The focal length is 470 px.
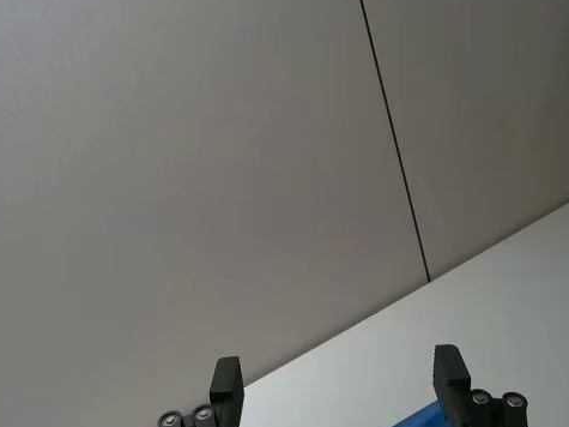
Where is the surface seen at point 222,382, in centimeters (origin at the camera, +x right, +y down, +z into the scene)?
(-2.2, 5.9, 16.6)

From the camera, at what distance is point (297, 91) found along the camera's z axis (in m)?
0.544

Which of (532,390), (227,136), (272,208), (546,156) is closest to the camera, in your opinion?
(532,390)

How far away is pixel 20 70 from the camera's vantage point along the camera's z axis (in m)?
0.436

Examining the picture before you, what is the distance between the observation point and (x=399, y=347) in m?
0.545

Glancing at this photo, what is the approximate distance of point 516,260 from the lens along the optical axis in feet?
2.093

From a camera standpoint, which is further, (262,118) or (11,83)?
(262,118)

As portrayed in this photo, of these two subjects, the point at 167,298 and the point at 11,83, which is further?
the point at 167,298

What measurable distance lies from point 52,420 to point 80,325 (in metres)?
0.101

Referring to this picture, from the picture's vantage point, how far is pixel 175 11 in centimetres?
47.9

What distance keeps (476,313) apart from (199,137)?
15.07 inches

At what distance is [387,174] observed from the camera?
61.3cm

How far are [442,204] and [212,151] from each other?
33.6 cm

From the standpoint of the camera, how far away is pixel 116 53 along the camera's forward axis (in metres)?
0.465

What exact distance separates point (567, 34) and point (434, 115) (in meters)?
0.276

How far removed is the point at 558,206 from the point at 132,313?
666mm

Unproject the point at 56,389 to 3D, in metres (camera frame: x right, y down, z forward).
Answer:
(-0.230, 0.177, 0.490)

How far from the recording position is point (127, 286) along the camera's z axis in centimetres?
50.3

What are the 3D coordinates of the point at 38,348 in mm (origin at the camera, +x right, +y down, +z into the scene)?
(-241, 133, 478)

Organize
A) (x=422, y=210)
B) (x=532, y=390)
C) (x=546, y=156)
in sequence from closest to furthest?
(x=532, y=390), (x=422, y=210), (x=546, y=156)

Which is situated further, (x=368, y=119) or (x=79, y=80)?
(x=368, y=119)

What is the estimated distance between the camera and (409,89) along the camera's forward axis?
1.972 feet

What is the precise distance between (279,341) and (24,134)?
357mm
